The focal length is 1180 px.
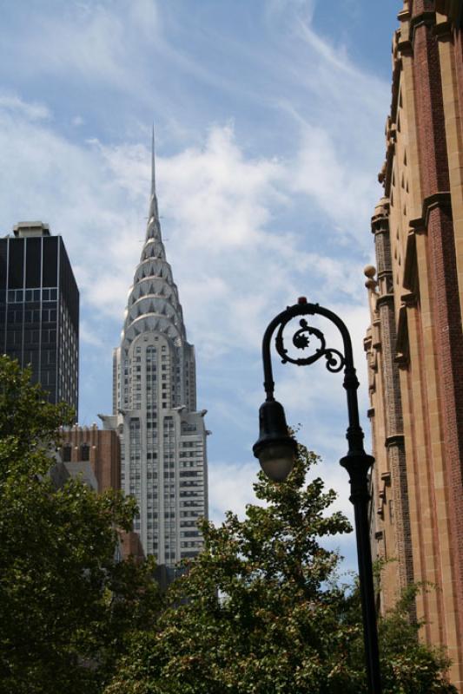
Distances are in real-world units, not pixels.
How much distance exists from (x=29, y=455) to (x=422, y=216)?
15.6 meters

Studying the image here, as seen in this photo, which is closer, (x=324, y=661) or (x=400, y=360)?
(x=324, y=661)

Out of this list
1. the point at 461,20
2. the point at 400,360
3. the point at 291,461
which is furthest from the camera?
the point at 400,360

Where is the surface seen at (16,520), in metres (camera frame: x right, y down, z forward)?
(-6.44, 5.18, 35.34)

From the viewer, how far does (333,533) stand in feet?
116

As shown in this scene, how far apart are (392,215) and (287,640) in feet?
60.9

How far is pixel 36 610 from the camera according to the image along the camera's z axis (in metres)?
35.6

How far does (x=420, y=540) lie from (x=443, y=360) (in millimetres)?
11222

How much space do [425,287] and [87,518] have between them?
541 inches

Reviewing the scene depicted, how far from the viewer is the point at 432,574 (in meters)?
33.6

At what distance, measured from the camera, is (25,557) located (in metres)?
35.7

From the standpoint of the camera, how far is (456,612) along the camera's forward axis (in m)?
27.3

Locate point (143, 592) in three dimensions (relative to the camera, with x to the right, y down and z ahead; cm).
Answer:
(-302, 846, 4072)

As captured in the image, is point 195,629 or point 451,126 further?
point 195,629

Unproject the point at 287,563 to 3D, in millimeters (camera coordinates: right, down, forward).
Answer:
(1634, 6271, 34188)

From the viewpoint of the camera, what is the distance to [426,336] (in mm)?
30828

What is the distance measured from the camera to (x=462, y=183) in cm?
2514

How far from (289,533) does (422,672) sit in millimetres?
7034

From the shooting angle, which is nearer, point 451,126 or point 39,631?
point 451,126

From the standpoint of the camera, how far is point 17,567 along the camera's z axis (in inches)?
1396

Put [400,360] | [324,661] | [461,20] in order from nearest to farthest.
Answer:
[461,20]
[324,661]
[400,360]

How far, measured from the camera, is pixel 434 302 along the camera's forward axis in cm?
3055

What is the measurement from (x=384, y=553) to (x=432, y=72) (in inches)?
1133
